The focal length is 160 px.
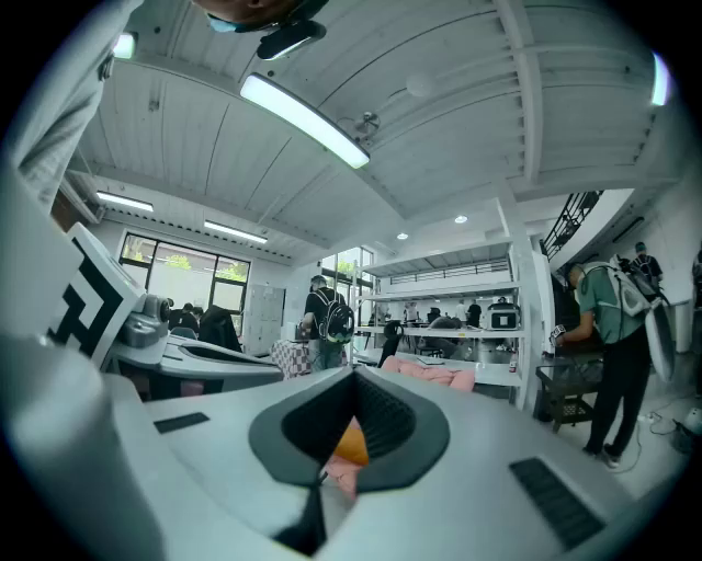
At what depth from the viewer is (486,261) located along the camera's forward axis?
169.3 centimetres

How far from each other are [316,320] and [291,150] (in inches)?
74.60

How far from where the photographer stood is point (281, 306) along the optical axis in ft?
13.867

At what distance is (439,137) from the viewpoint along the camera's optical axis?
121.1cm

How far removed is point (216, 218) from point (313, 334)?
2.992 m

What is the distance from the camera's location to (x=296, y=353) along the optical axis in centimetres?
175.1

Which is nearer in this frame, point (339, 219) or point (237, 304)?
point (339, 219)

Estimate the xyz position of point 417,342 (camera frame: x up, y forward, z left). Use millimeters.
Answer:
(-925, 2438, -971)

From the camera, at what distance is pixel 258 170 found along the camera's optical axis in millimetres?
1668

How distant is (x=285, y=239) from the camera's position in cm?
362.9

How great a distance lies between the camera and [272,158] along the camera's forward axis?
60.15 inches

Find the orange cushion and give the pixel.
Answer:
(352, 444)

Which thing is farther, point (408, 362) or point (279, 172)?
point (279, 172)

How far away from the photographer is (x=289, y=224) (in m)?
2.952

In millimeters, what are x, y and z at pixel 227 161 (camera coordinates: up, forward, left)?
(1481, 1438, 1548)

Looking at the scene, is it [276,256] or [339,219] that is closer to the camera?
[339,219]

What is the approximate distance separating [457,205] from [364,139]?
1.485 metres

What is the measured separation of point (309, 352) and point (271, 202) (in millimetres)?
2288
